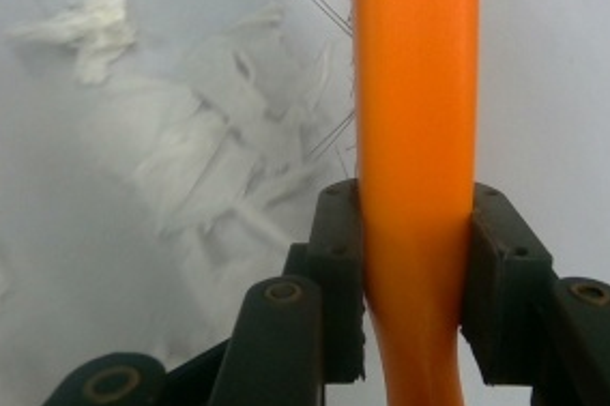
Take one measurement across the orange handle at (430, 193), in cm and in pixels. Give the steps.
True size ≈ 2.1 cm
Edges: (359, 193), (471, 193)
Size in the image = 471 − 359 = 112 px
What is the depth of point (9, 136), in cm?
19.8
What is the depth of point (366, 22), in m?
0.080
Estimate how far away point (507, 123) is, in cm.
22.9
